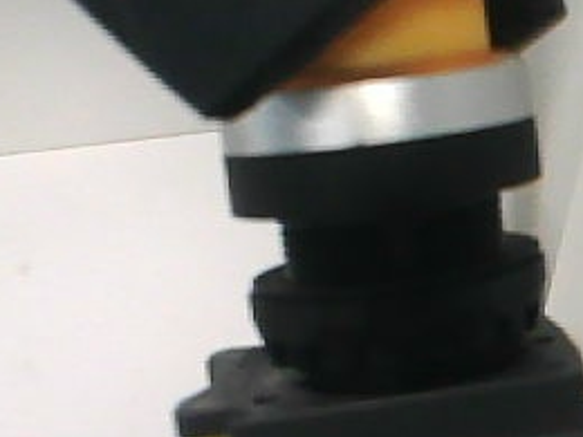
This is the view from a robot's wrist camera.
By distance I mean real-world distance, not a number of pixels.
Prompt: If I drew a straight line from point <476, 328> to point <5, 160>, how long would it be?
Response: 81.2 cm

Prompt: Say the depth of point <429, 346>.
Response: 9.6 cm

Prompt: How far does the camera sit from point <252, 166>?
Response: 9.8 cm

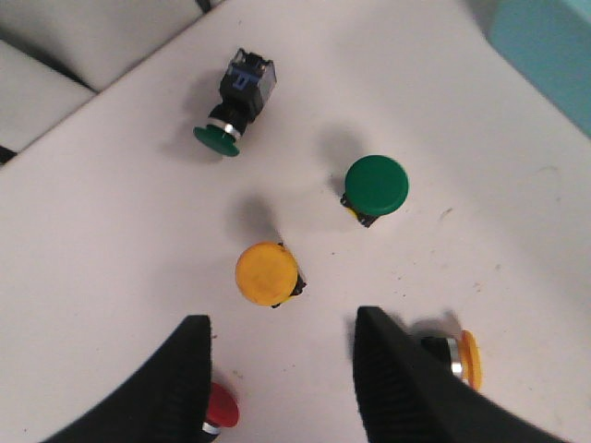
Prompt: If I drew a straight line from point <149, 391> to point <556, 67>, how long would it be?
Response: 32.4 cm

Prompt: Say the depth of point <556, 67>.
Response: 30.2 cm

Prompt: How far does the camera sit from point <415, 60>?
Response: 35.8 cm

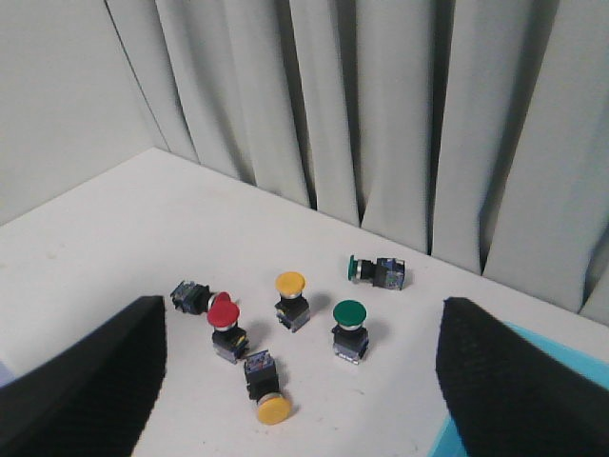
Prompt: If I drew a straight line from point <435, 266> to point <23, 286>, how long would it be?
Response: 63.1 cm

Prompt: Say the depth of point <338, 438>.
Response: 50.5 cm

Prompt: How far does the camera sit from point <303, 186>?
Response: 80.8 cm

